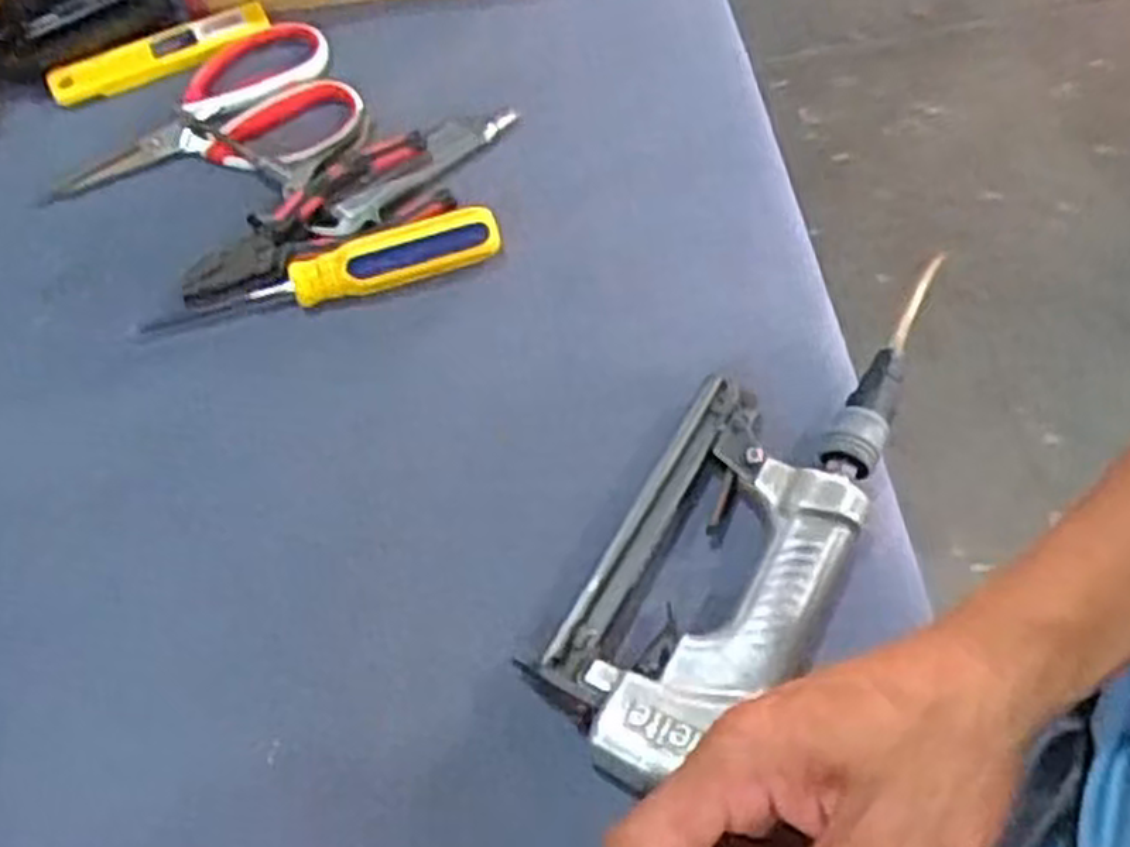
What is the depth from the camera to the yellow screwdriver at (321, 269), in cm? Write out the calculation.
Edges: (138, 333), (500, 228)
Real size parallel to the image plane: about 20.2 cm
Size in pixels = sqrt((500 - 138)^2 + (333 - 228)^2) = 377 px
Focal length: about 1130 px
Depth = focal length * real size / size in pixels = 1130 * 20.2 / 377 = 60.5 cm
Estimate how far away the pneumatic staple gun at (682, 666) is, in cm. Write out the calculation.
Edges: (894, 348), (603, 775)
Real size parallel to the image plane: about 24.5 cm
Size in pixels = sqrt((894 - 603)^2 + (775 - 348)^2) = 517 px
Depth = focal length * real size / size in pixels = 1130 * 24.5 / 517 = 53.5 cm
